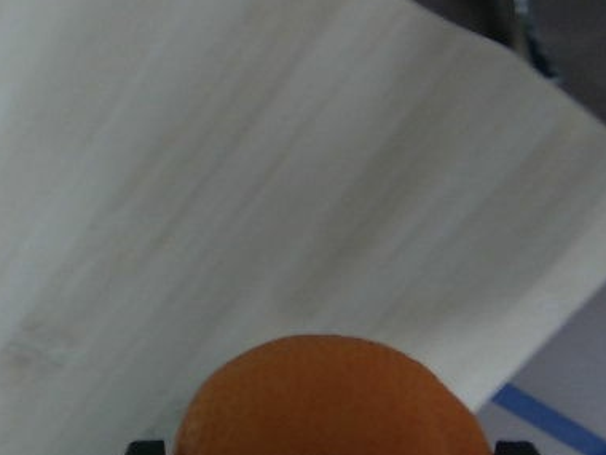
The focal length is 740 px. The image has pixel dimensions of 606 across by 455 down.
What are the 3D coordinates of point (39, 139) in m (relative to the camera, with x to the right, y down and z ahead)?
(-0.074, -0.025, 0.205)

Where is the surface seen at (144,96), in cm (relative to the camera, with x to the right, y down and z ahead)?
(-4.4, -3.6, 20.2)

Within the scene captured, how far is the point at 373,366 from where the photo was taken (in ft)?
0.52

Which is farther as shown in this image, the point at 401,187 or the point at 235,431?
the point at 401,187

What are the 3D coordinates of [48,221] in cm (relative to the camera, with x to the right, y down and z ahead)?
(-7.5, -0.2, 21.4)

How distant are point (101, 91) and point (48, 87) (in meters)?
0.01

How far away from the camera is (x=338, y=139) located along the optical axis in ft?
0.68

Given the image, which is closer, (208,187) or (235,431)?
(235,431)

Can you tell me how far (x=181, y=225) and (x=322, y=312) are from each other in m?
0.05

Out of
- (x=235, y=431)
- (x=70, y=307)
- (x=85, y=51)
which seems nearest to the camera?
(x=235, y=431)

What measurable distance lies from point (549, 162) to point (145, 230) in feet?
0.39

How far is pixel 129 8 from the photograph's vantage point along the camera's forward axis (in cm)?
19.5

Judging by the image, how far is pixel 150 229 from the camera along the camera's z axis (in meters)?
0.21

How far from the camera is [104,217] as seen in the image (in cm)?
21.2

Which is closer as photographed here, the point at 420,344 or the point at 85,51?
the point at 85,51

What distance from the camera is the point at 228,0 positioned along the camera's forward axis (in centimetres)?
19.6

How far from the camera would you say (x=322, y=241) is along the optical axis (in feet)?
0.71

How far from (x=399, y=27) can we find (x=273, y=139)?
0.05 metres

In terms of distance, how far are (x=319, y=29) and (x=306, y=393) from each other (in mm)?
101

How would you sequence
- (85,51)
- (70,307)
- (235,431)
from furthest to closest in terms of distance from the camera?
(70,307), (85,51), (235,431)

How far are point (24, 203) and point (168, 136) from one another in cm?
4.8

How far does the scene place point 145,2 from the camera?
195mm

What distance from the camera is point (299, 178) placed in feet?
0.69
